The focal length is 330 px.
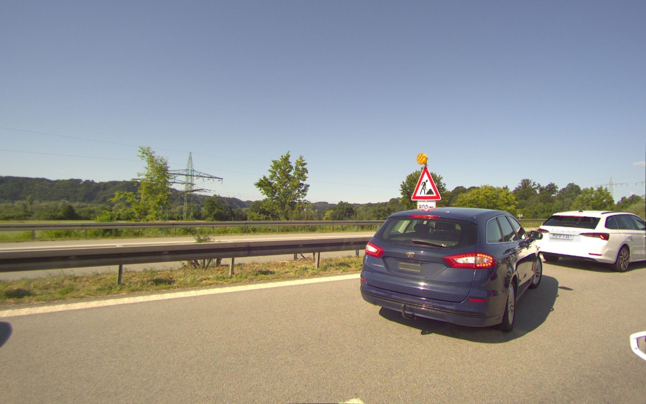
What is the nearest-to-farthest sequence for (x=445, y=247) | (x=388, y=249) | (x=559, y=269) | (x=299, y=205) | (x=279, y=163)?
(x=445, y=247)
(x=388, y=249)
(x=559, y=269)
(x=299, y=205)
(x=279, y=163)

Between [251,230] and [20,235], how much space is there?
11.6 metres

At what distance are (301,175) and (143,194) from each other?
11760 mm

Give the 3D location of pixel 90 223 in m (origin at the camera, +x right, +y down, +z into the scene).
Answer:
(-11.56, 0.91, 16.25)

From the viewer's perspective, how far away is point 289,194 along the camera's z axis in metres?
27.8

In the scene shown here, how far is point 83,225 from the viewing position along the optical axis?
1604 cm

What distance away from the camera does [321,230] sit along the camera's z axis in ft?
72.7

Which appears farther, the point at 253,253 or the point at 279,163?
the point at 279,163

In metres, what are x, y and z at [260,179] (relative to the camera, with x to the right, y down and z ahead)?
(-5.42, -1.96, 27.63)

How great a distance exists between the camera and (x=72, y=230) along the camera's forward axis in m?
18.4

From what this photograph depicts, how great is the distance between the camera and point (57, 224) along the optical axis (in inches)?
616

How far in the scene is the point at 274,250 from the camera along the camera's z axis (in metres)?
6.87

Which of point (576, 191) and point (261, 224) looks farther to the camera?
point (576, 191)

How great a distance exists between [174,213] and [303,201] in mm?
9752

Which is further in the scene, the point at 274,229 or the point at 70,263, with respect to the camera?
the point at 274,229

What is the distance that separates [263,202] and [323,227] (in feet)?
19.6

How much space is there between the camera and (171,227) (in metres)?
21.0

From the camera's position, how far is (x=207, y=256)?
6236 mm

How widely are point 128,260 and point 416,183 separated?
807 centimetres

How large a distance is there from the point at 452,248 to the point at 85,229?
2102 centimetres

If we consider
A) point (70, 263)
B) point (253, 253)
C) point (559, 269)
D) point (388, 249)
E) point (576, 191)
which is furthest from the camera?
point (576, 191)

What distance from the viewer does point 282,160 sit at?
1100 inches

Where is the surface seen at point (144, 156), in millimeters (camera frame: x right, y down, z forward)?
(-12109, -3118, 22148)
